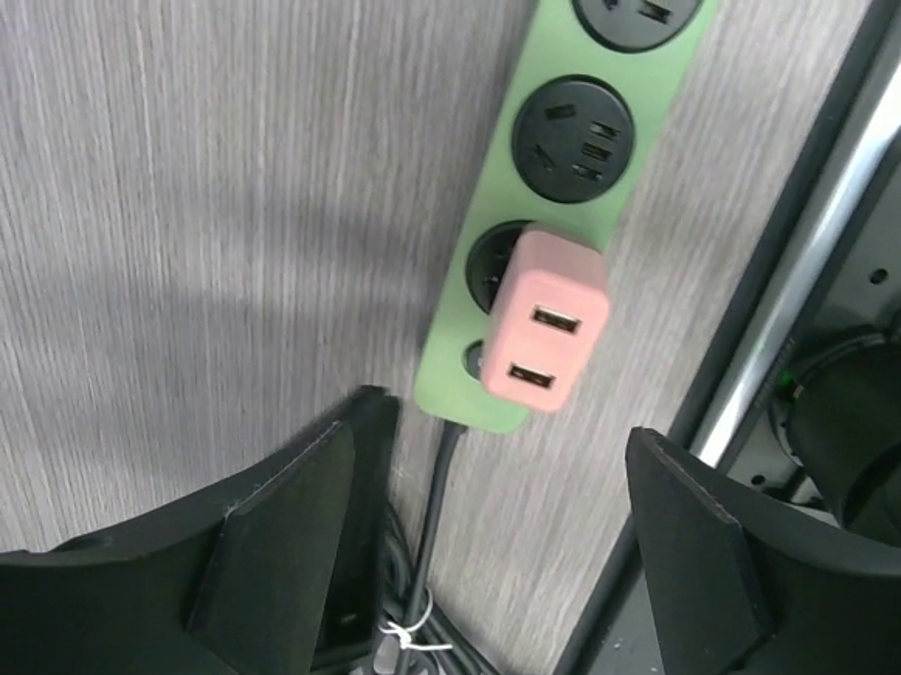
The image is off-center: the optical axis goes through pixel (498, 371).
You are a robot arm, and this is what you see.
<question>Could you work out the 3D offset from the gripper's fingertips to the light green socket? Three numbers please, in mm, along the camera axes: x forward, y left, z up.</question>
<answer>(18, -20, 107)</answer>
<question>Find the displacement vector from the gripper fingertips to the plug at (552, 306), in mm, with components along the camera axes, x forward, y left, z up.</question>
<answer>(5, -17, 34)</answer>
